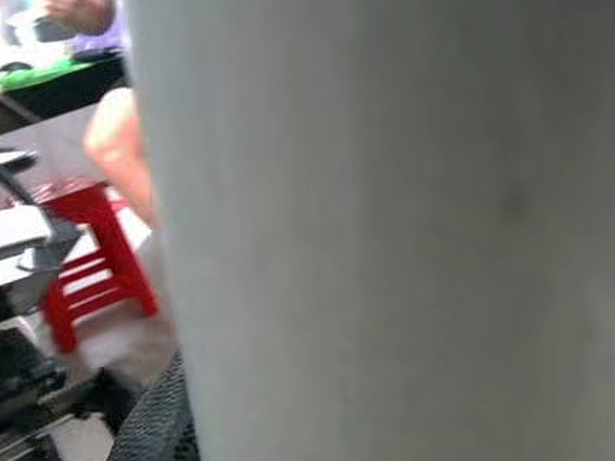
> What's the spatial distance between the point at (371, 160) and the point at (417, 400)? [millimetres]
about 22 millimetres
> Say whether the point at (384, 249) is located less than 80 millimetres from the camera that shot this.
yep
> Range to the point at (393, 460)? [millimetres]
about 53 millimetres
